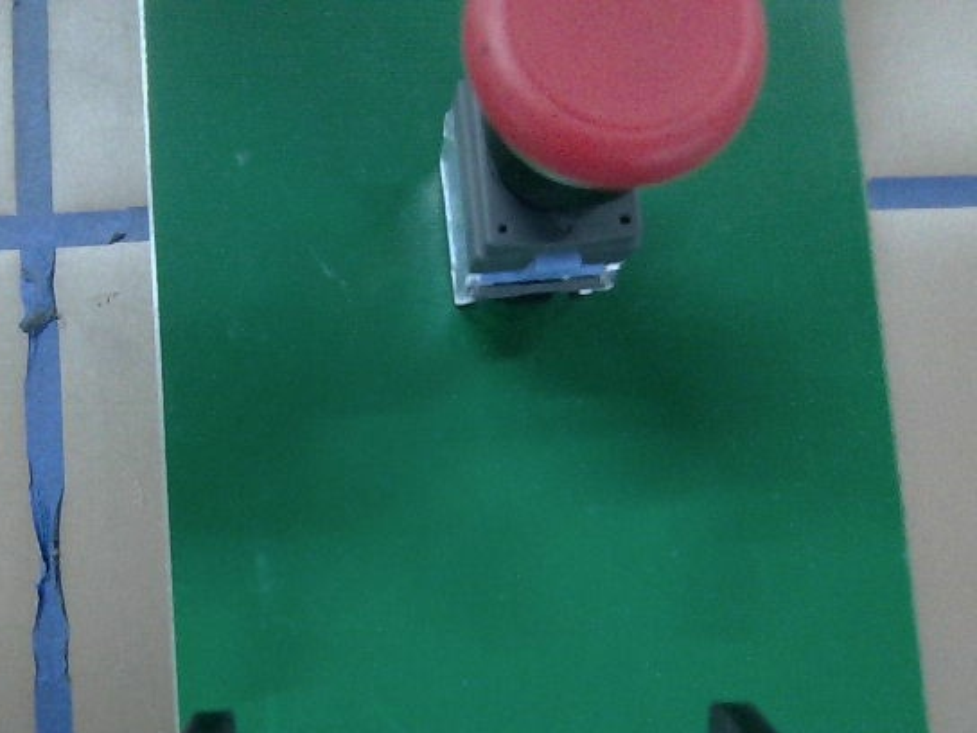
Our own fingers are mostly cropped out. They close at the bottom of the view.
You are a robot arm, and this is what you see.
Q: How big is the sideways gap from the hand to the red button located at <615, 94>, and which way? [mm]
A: 16mm to the right, approximately.
